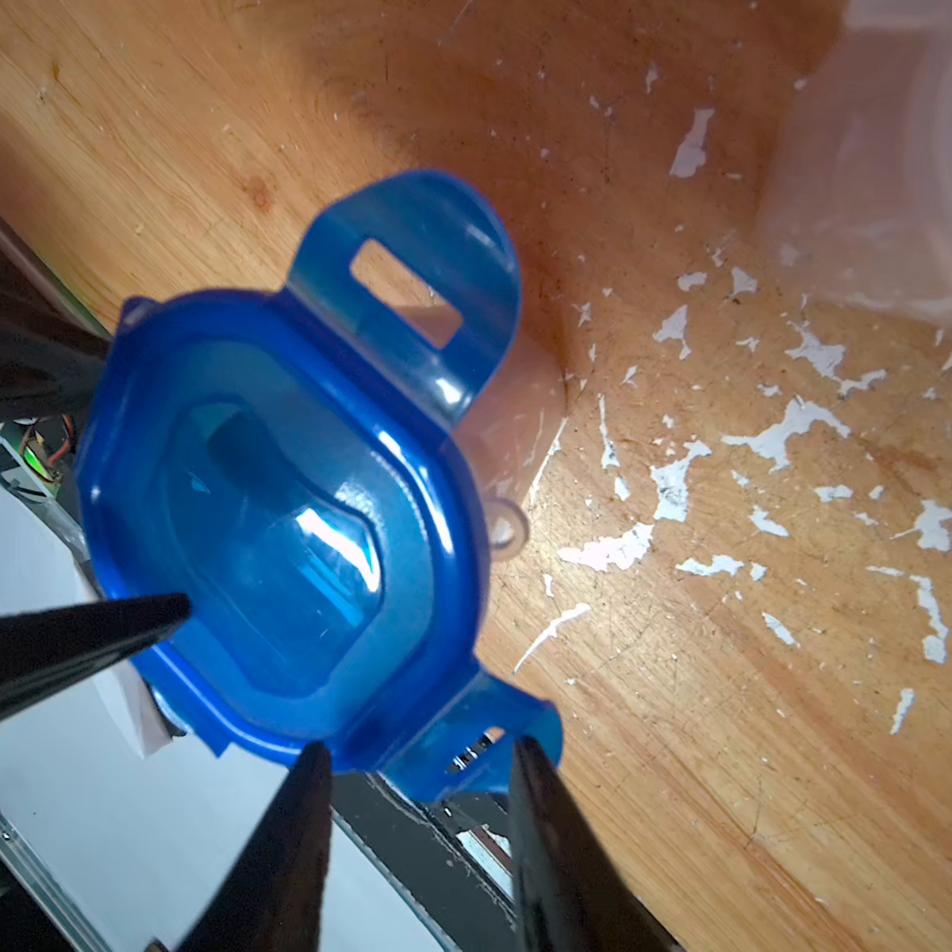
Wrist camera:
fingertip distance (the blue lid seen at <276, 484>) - 5 centimeters
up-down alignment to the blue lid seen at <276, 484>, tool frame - 4 centimeters up
